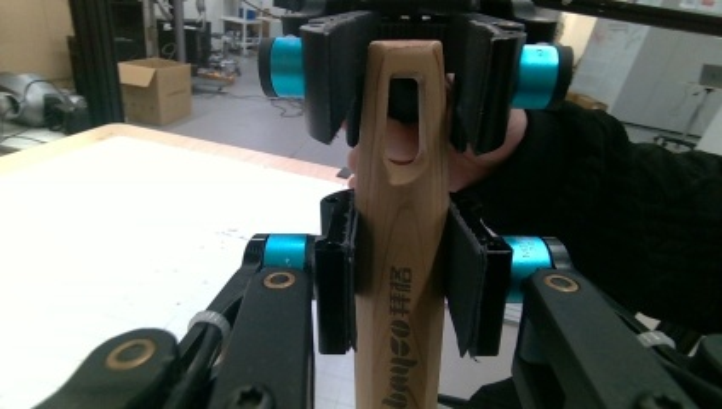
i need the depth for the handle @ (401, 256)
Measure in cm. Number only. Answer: 8.5
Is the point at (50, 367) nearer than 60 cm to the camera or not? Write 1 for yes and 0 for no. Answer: 1
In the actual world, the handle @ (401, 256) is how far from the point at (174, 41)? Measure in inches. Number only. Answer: 161.3
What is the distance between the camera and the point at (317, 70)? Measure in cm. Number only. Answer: 8.4
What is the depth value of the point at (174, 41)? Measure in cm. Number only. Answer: 345.5
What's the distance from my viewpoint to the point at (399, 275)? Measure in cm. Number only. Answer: 8.6
